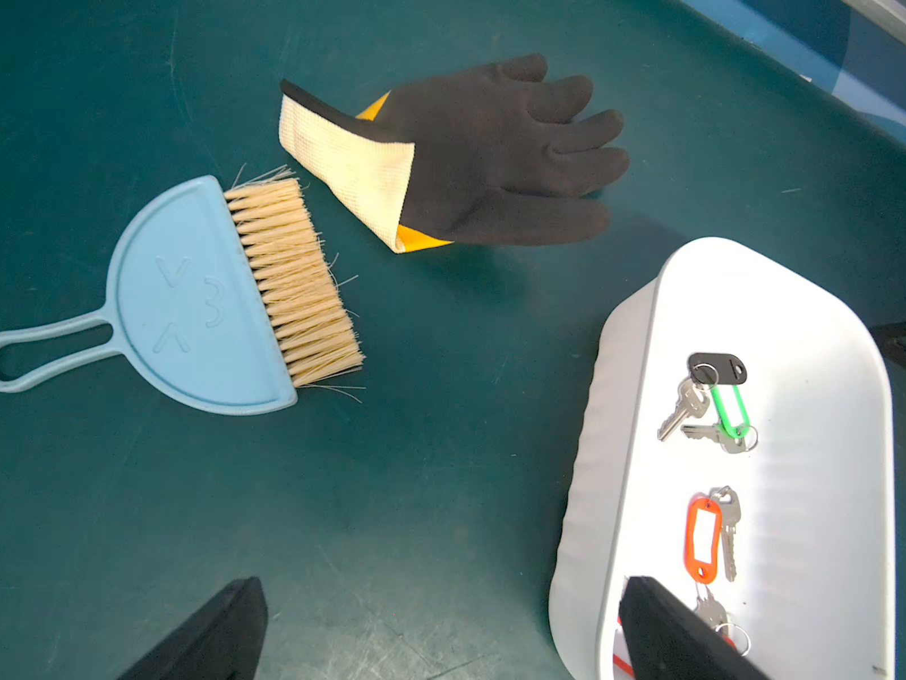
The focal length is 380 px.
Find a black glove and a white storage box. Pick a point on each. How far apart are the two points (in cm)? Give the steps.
Black glove: at (470, 137), depth: about 22.4 cm
White storage box: at (810, 596), depth: about 21.0 cm
Gap across the image: about 30.9 cm
Depth gap = 22.4 - 21.0 = 1.4 cm
Total distance = sqrt(gap across the image^2 + depth gap^2) = sqrt(30.9^2 + 1.4^2) = 30.9 cm
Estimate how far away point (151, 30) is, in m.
0.210
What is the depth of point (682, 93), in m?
0.303
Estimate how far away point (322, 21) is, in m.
0.237
